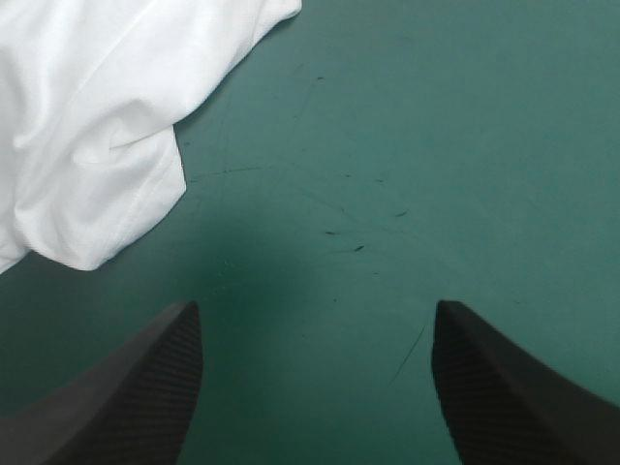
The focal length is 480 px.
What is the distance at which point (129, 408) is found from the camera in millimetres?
79

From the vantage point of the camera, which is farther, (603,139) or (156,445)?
(603,139)

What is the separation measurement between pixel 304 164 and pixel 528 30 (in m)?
0.165

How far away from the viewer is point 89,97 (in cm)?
24.7

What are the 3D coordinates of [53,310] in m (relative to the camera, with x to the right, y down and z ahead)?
(-0.129, 0.051, 0.245)

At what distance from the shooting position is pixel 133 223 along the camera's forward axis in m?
0.249

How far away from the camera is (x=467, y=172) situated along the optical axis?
28.8 cm

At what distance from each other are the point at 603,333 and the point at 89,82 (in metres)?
0.329

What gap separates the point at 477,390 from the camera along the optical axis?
0.095 metres

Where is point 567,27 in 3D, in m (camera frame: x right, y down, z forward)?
(0.163, -0.115, 0.305)

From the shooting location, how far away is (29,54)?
242mm

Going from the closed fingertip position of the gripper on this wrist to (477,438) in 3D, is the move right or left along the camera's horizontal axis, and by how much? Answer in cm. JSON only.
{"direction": "right", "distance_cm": 3.2}

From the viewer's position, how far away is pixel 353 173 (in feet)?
0.905

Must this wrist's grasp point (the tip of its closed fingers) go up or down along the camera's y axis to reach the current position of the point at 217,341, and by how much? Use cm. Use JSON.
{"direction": "down", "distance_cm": 3.9}

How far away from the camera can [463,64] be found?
0.291 metres

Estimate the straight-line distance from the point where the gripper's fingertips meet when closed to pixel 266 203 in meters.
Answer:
0.150

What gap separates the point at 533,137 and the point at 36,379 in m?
0.308

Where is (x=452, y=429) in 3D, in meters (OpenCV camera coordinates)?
(0.033, 0.050, 0.109)

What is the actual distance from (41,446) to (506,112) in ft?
0.960

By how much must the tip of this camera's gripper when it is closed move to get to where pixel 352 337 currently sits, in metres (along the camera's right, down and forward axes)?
(0.023, 0.040, 0.149)

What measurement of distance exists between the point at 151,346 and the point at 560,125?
0.289m

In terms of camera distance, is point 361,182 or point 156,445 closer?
point 156,445

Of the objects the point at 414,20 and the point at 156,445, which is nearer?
the point at 156,445

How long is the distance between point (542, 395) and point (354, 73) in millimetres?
229

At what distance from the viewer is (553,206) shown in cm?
29.6
